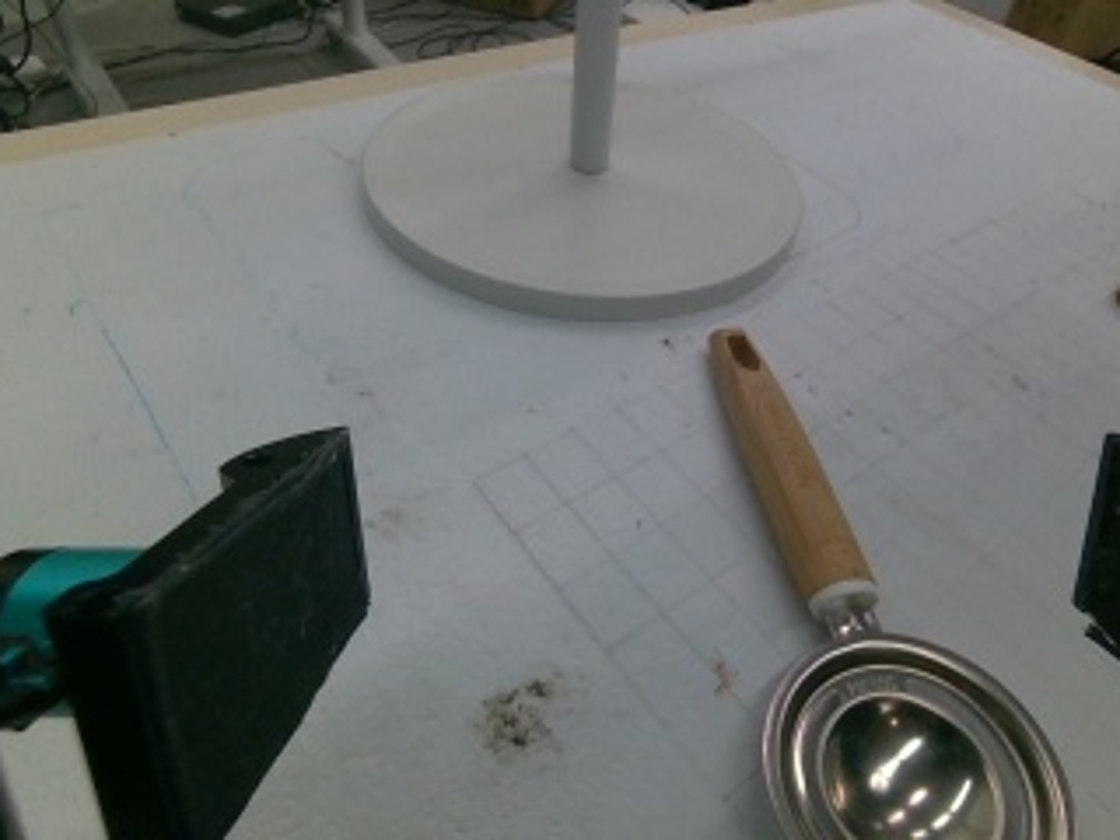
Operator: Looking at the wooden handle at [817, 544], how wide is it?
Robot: Around 21 mm across.
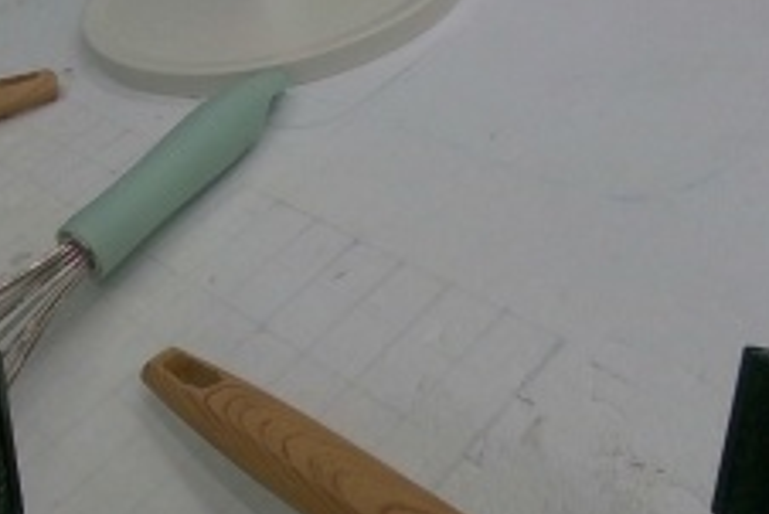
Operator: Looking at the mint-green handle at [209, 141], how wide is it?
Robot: Around 22 mm across.
